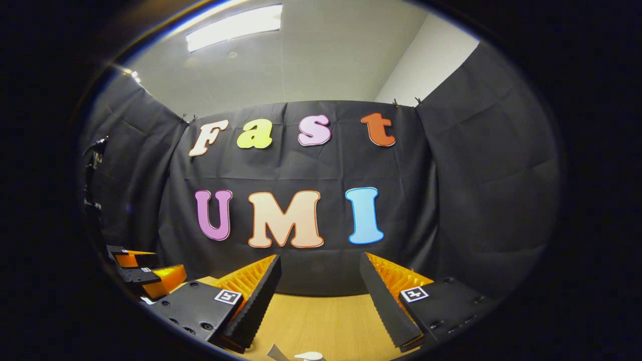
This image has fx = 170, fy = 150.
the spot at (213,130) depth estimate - 951 millimetres
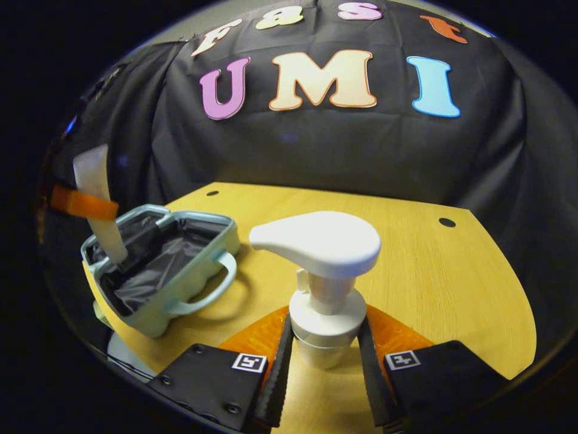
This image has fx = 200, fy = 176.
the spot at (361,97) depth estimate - 502 millimetres
